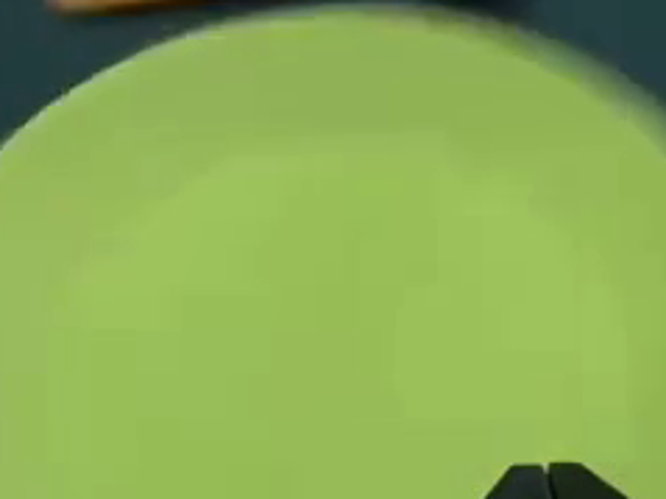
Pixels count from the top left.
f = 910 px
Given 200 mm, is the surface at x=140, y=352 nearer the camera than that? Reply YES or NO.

NO.

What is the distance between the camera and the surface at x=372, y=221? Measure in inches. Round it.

About 11 in.

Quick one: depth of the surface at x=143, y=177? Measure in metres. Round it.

About 0.29 m.

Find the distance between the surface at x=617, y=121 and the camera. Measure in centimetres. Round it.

About 29 cm.

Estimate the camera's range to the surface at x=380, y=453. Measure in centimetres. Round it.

About 24 cm.

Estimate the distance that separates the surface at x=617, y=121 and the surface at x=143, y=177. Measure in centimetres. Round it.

About 15 cm.

